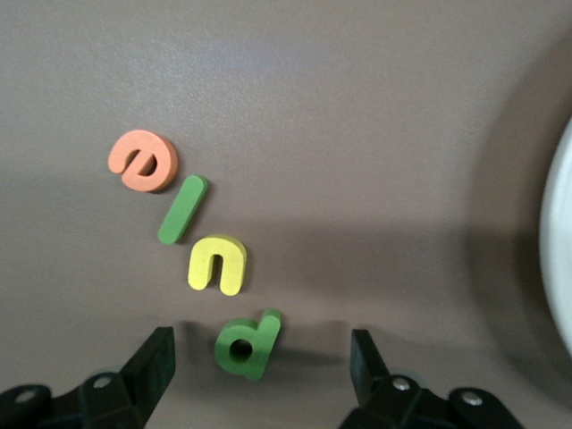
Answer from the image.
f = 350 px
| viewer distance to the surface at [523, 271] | 0.15 m |
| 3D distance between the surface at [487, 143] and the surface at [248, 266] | 0.11 m |
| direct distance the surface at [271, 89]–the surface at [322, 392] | 0.14 m |
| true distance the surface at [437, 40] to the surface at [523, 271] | 0.10 m |
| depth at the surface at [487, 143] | 0.14 m |
